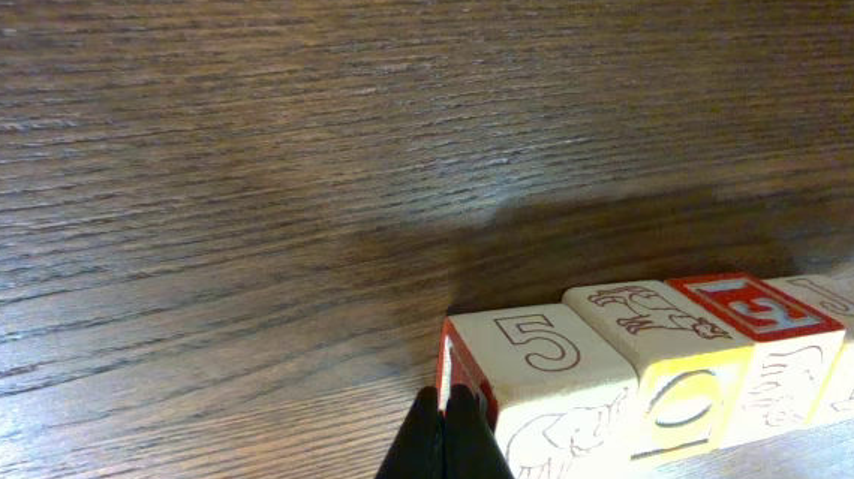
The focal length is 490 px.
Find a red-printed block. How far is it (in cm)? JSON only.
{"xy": [742, 300], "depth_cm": 12.0}
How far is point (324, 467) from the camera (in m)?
0.12
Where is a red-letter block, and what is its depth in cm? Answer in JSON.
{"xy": [796, 336], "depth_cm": 10.6}
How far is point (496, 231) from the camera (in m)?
0.11
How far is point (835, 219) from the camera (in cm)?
14.5
